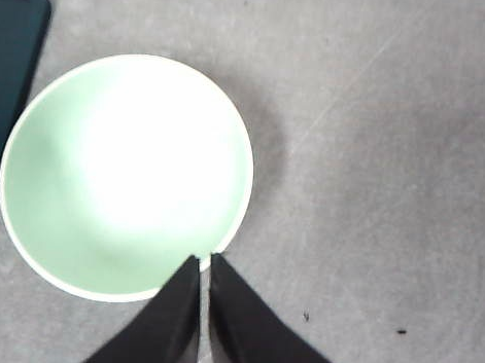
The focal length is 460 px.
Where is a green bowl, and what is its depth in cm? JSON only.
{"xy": [127, 167], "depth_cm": 30.6}
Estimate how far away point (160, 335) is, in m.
0.083
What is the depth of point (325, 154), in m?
0.300
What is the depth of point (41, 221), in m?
0.272
